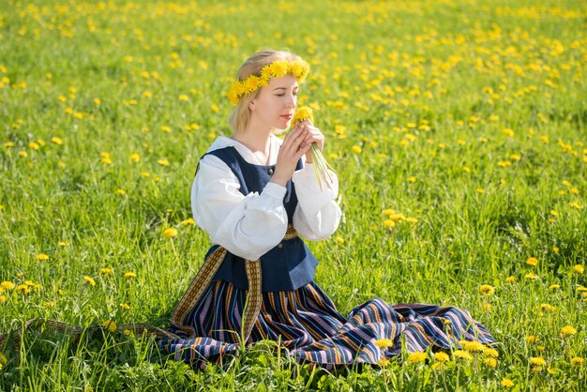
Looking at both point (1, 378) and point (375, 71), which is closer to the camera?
point (1, 378)

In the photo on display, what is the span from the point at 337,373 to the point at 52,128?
554cm

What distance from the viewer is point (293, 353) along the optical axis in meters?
4.79

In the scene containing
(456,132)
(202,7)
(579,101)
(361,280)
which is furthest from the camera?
(202,7)

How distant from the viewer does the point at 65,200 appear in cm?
770

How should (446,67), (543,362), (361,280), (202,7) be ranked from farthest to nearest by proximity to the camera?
(202,7), (446,67), (361,280), (543,362)

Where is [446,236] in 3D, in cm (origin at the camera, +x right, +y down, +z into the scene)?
(75, 20, 699)

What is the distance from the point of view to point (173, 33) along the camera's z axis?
59.1 ft

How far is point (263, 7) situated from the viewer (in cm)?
2366

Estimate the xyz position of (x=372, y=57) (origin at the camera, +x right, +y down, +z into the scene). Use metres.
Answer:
(0.87, -1.53, 15.84)

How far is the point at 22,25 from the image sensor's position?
17.5 m

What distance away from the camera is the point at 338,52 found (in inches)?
645

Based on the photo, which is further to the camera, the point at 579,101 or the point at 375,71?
the point at 375,71

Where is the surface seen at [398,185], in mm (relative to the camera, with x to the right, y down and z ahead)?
(597, -62, 8195)

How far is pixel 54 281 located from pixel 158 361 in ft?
3.39

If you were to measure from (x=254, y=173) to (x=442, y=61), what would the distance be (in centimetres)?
1033

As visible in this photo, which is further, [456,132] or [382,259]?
[456,132]

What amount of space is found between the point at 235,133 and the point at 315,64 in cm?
914

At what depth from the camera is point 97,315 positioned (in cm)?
541

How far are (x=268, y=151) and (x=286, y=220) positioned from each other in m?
0.64

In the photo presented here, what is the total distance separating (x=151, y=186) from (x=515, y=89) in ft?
19.1

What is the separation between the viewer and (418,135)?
10.0 m

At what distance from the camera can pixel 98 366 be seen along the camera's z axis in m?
4.74
